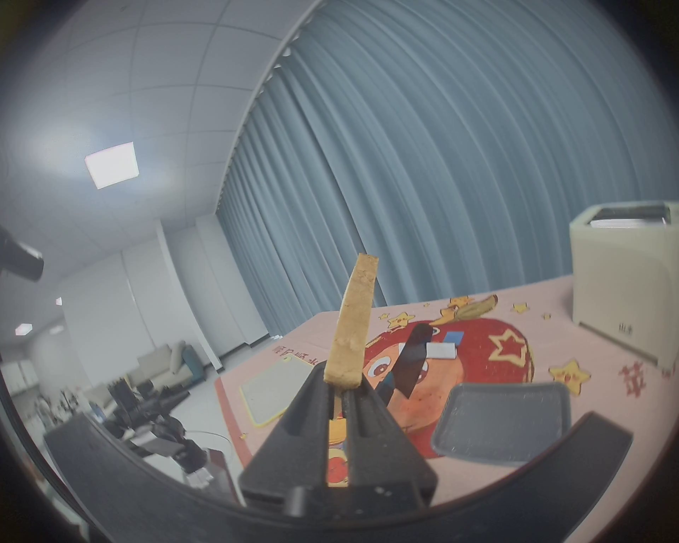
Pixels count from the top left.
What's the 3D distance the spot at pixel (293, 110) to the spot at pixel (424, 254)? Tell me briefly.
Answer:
That's roughly 1466 mm.
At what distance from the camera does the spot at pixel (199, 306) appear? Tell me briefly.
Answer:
About 2923 mm.
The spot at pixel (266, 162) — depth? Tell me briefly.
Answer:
The depth is 1603 mm.
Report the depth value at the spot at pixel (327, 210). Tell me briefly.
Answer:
Close to 1302 mm.
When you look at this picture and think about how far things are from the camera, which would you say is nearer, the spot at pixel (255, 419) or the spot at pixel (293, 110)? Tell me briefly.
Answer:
Pretty sure it's the spot at pixel (255, 419).
